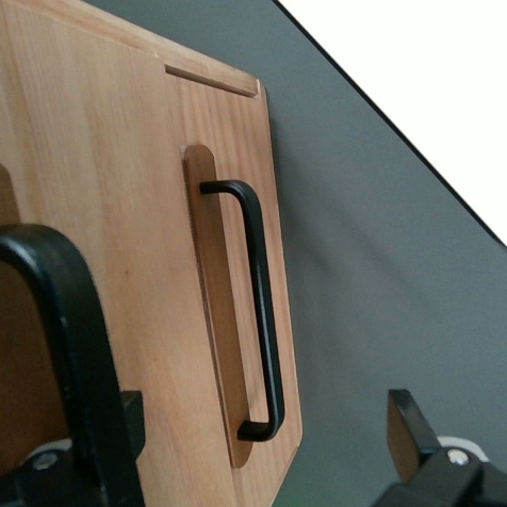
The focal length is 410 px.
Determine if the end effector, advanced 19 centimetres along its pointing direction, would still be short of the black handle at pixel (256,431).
no
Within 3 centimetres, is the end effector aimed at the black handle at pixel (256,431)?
no
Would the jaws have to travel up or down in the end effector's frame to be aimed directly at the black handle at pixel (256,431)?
down
